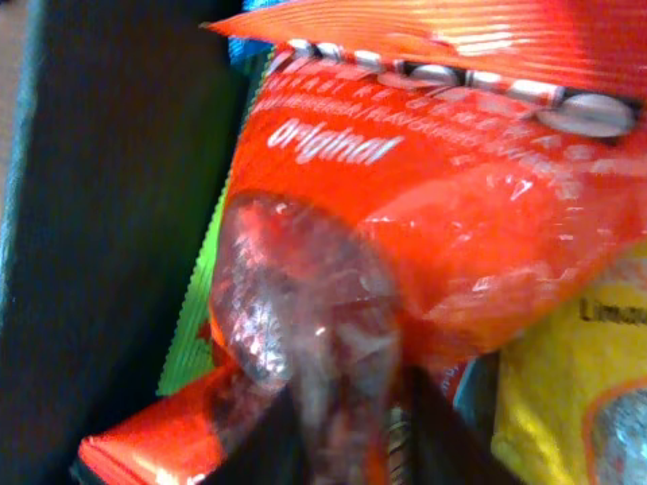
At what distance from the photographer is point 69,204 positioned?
0.091 metres

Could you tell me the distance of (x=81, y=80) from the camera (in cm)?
8.3

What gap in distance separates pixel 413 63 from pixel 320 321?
63 mm

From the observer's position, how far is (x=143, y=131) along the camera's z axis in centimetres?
10.0

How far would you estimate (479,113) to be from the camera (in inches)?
3.67

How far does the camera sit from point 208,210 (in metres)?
0.132

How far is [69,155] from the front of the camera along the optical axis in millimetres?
87

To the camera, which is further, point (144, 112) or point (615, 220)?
point (144, 112)

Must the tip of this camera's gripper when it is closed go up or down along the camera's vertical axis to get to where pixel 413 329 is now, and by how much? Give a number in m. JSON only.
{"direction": "up", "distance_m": 0.017}

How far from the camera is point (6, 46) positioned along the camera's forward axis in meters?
0.168

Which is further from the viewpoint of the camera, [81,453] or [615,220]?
[81,453]

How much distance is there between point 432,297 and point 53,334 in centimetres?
8.2

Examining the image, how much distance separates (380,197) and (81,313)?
2.91 inches

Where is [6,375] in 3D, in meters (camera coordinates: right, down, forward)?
(-0.063, 0.027, 0.091)

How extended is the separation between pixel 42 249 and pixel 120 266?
20 mm

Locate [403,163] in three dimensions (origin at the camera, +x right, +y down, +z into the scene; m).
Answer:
(0.017, -0.017, 0.091)

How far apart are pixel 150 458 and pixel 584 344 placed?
3.86 inches

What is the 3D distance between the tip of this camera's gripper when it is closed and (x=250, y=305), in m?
0.031

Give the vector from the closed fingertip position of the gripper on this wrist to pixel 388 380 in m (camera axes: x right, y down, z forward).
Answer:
(0.007, -0.007, -0.010)

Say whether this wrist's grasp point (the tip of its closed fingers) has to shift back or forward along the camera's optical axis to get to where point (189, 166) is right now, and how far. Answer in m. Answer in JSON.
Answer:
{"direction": "forward", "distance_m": 0.023}

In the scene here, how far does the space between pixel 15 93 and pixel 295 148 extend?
0.135 m

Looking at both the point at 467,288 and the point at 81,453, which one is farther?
the point at 81,453

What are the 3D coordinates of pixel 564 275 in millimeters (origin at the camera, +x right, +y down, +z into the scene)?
(44, 6, 77)

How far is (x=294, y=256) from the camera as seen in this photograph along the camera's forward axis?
0.094 metres

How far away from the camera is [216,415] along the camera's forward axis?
106 millimetres
